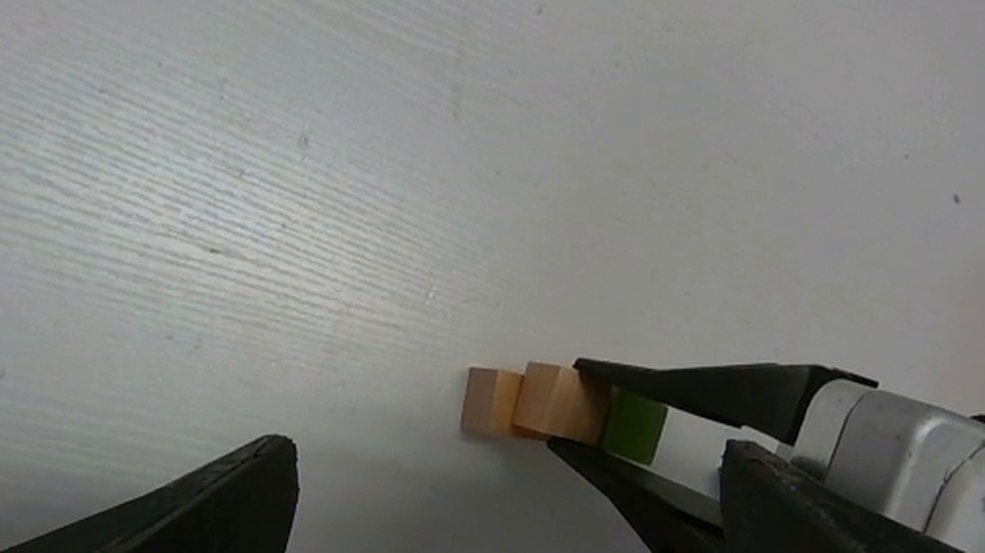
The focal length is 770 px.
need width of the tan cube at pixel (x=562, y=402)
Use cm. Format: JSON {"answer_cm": 3.2}
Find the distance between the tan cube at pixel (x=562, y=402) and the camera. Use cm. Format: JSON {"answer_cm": 28.0}
